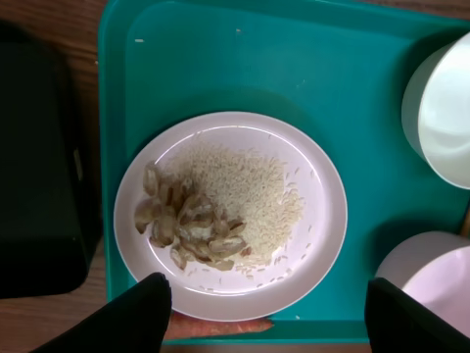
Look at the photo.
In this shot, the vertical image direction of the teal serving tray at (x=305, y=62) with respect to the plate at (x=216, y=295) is up.
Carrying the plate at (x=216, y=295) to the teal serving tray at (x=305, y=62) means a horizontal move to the right in the frame.
